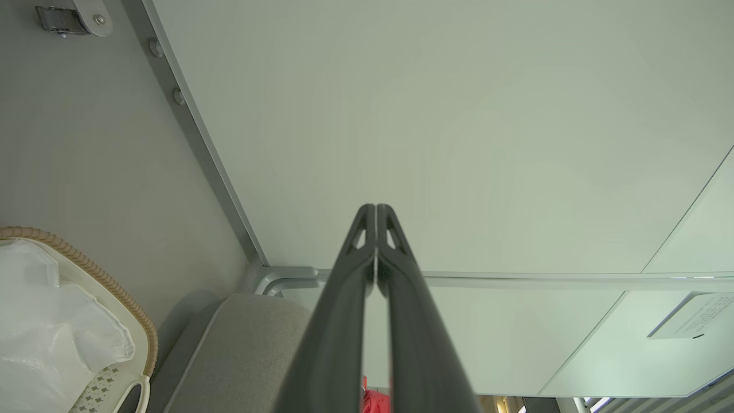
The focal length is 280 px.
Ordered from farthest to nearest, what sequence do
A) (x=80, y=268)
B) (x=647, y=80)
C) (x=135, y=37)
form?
1. (x=135, y=37)
2. (x=647, y=80)
3. (x=80, y=268)

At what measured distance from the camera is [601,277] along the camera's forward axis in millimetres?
797

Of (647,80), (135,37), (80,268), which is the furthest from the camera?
(135,37)

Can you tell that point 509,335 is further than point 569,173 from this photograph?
Yes

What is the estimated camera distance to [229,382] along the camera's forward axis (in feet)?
1.596

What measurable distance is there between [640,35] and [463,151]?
33.7 cm

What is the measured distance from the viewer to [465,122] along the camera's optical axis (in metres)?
0.564

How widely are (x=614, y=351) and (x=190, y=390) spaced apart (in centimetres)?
142.0

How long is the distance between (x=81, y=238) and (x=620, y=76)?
0.951m

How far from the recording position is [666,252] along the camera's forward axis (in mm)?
709

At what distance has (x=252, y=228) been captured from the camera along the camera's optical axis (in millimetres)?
825

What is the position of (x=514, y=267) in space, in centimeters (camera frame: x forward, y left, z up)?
(81.9, -43.0, -21.3)

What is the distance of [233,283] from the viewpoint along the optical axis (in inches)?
33.57

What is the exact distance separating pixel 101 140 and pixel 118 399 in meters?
0.413

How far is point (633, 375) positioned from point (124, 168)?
194.4cm

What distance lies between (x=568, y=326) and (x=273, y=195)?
1.088m

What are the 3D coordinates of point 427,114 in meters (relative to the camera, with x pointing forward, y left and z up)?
(0.564, -0.118, 0.164)

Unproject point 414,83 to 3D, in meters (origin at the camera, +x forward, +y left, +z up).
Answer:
(0.531, -0.086, 0.214)

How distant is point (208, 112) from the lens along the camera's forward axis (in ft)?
1.992

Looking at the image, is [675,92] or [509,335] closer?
[675,92]

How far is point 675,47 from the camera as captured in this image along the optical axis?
1.414 feet

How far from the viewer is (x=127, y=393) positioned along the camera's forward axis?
36.7 centimetres

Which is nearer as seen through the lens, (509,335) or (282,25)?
(282,25)
